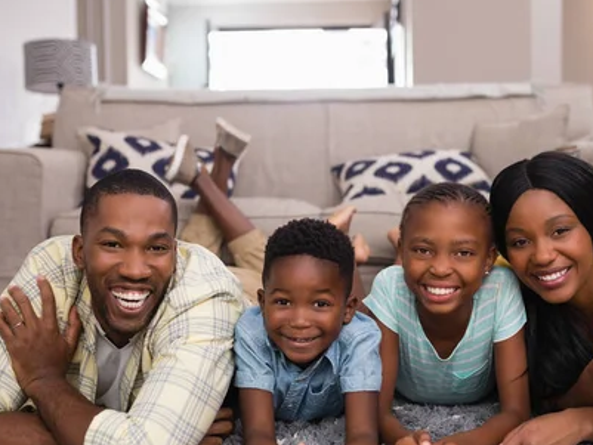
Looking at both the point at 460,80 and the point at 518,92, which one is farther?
the point at 460,80

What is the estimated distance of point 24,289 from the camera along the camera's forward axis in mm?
1374

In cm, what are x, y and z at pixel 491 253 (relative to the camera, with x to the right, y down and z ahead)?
(37, 6, 139)

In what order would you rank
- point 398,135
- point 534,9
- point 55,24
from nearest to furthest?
1. point 398,135
2. point 534,9
3. point 55,24

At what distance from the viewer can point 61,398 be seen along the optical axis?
4.02ft

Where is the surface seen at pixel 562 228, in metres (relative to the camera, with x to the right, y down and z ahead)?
(0.47, 0.01, 1.28)

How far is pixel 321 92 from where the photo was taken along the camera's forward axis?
2.94m

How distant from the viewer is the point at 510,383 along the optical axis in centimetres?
134

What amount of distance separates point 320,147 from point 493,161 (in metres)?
0.66

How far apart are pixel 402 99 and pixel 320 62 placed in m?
6.98

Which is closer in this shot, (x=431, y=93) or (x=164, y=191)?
(x=164, y=191)

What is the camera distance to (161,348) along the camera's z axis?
1.25m

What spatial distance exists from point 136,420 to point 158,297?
0.76ft

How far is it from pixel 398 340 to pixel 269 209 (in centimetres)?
101

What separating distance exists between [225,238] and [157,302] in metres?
0.98

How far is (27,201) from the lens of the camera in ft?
7.54

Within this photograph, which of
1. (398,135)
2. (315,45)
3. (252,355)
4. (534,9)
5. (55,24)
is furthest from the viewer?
(315,45)

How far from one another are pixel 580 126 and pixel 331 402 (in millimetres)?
1895

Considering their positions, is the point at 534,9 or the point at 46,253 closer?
the point at 46,253

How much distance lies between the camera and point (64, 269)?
1.40 m

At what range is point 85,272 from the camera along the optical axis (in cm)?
134

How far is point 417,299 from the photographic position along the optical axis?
4.69 ft

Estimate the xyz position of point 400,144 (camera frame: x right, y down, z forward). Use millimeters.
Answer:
(395, -299, 2827)
